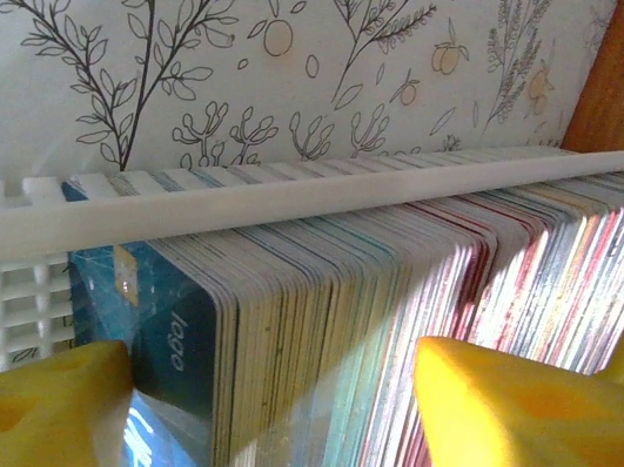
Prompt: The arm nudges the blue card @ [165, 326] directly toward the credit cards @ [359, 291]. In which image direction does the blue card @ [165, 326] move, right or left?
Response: Right.

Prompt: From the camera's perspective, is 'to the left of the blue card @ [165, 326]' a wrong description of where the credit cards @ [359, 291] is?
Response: Yes.

